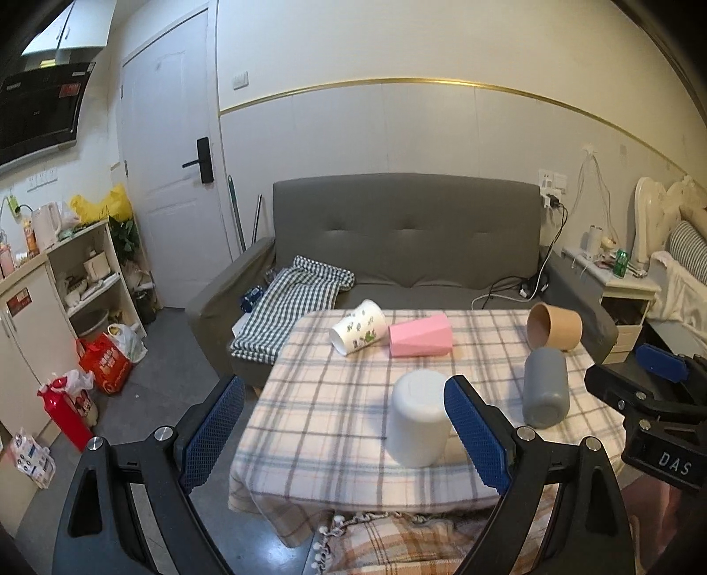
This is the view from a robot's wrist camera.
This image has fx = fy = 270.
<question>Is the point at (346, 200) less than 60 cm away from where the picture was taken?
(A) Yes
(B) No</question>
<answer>B</answer>
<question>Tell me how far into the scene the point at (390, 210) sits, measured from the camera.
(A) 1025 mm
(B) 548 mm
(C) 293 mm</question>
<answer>A</answer>
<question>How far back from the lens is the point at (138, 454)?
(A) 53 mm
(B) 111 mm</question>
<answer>A</answer>
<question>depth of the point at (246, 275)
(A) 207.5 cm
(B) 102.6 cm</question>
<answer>B</answer>
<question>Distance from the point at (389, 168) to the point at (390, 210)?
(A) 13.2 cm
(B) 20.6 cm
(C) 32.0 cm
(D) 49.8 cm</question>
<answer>B</answer>
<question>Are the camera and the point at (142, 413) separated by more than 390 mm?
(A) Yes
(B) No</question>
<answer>A</answer>
